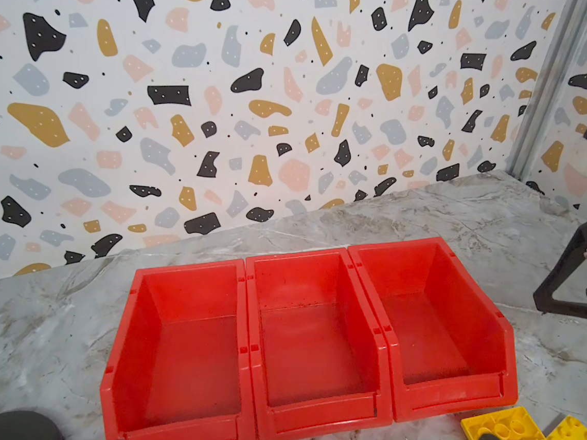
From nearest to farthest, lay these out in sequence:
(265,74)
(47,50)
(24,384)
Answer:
1. (24,384)
2. (47,50)
3. (265,74)

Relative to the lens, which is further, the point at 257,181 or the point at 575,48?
the point at 575,48

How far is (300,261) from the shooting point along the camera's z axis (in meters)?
0.398

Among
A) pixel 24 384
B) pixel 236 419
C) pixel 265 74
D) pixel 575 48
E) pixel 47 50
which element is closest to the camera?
pixel 236 419

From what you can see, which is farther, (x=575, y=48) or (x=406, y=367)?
(x=575, y=48)

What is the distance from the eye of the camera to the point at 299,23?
50.6 cm

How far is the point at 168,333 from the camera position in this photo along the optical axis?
15.91 inches

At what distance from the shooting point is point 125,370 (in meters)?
0.298

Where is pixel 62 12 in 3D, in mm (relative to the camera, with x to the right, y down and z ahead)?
(-253, -209, 415)

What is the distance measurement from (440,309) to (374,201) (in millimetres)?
273

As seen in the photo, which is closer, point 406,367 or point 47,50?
point 406,367

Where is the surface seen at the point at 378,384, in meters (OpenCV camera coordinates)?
(0.076, 0.138, 0.291)

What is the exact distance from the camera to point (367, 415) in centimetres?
28.3

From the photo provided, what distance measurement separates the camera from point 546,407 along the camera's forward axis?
32.1cm

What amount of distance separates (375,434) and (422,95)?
0.521m

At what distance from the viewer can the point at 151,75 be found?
47.3cm

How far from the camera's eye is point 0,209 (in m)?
0.479

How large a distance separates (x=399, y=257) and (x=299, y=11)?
0.336m

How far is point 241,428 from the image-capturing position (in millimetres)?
266

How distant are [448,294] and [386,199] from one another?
285 millimetres

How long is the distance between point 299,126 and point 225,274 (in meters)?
0.280

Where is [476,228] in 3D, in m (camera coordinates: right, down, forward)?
(0.304, 0.016, 0.570)

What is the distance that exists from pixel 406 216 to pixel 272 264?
306mm
